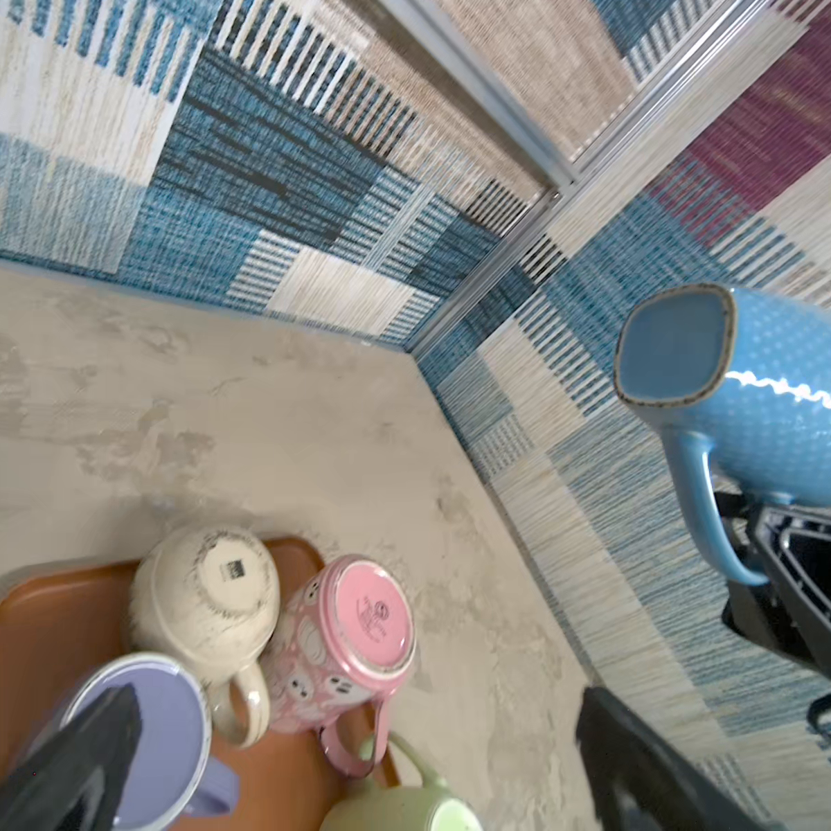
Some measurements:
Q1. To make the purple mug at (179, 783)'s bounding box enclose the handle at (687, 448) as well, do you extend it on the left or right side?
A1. right

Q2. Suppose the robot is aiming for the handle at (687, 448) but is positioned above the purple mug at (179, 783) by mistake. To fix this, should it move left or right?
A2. right

